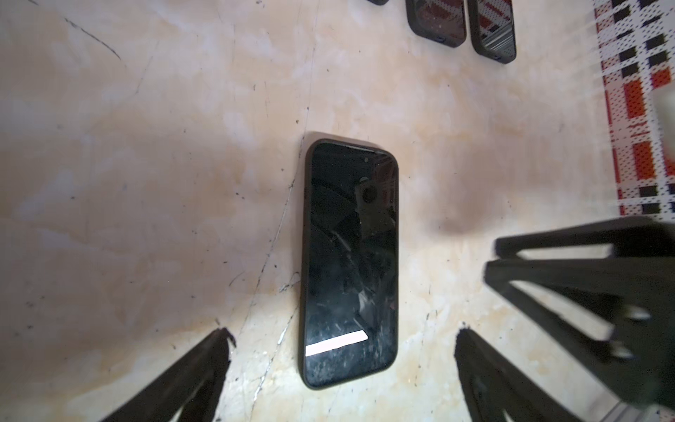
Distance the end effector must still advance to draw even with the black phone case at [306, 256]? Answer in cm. 6.3 cm or so.
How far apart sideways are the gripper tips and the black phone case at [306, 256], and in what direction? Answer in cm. 2.2 cm left.
